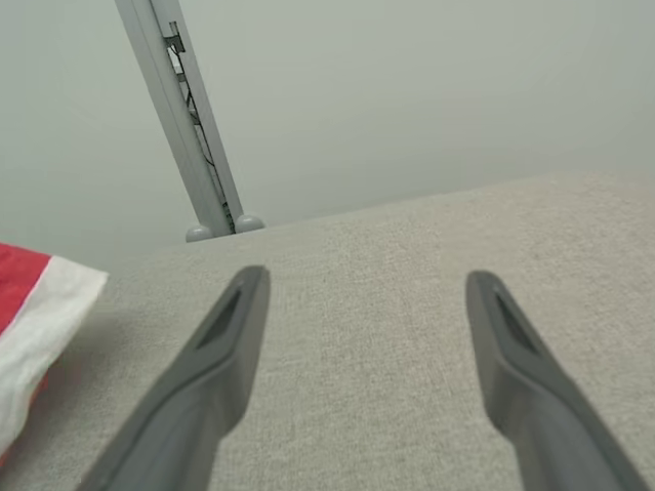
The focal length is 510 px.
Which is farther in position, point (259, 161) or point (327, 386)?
point (259, 161)

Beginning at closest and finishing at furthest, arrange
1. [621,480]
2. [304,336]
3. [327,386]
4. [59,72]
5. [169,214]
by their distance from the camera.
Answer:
[621,480] < [327,386] < [304,336] < [59,72] < [169,214]

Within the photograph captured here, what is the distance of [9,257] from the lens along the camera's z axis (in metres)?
0.249

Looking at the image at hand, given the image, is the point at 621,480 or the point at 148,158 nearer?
the point at 621,480

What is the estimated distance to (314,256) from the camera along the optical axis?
35.2cm

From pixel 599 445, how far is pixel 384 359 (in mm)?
184

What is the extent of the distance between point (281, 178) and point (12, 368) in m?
0.492

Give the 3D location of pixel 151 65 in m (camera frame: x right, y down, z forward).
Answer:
(-0.208, -0.215, 0.620)

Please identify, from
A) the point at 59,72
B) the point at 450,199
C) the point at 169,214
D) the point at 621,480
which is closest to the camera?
the point at 621,480

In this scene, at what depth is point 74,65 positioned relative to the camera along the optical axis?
61.6 centimetres

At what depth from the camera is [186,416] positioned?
0.072m

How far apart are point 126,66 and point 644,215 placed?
1.881ft

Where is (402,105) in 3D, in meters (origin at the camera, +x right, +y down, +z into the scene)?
(0.096, -0.180, 0.639)

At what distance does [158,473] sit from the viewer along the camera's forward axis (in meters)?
0.064

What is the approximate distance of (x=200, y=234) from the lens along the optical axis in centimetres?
70.9

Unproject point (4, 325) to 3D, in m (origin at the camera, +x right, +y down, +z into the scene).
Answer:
(-0.141, 0.035, 0.230)

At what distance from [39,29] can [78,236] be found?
26.5cm

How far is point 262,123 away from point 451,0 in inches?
10.70

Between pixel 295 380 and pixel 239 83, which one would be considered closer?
pixel 295 380

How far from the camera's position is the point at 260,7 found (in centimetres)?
58.8

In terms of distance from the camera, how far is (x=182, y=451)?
6.8 centimetres

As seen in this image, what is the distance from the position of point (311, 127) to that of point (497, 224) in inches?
14.58

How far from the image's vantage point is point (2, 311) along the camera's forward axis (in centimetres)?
23.3
